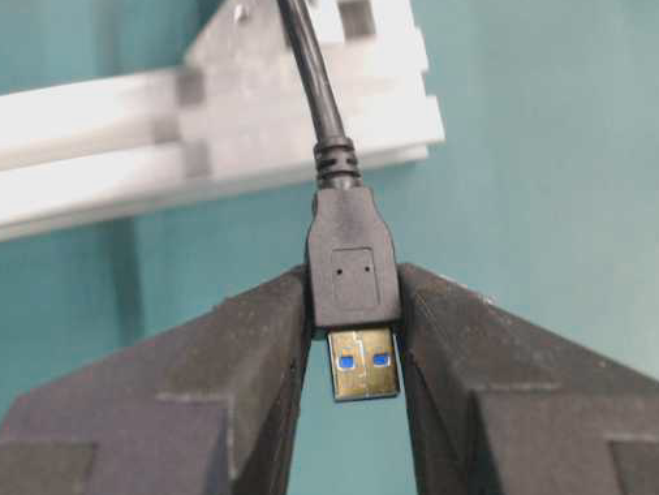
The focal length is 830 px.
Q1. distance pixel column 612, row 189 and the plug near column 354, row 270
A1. 143 mm

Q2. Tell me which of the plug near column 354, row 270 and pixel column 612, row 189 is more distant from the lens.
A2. pixel column 612, row 189

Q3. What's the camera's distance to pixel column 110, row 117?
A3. 202 mm

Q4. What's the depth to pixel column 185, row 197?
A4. 220 mm

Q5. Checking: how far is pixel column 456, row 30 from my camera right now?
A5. 246 mm

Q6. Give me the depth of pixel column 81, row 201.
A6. 199 mm

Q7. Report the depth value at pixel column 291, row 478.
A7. 228 mm

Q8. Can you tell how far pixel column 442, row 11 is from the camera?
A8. 246 mm

